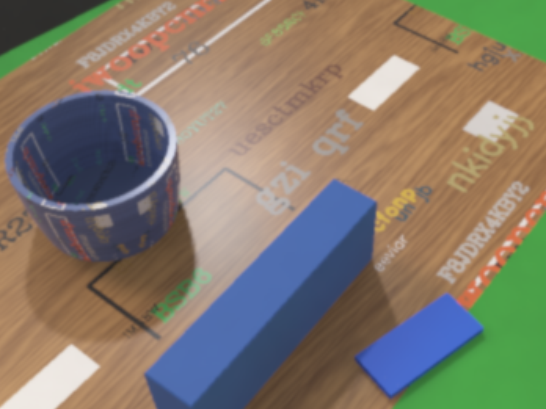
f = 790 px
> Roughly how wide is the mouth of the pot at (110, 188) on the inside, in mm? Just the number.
96
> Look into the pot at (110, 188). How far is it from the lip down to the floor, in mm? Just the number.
57
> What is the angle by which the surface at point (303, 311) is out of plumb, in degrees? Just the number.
0
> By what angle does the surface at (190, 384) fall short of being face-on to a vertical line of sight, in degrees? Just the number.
0
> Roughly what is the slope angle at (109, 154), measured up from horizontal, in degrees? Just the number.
78
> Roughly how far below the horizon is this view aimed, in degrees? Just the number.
49
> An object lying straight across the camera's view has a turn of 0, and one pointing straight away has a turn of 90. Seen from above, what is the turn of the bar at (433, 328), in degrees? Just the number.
35
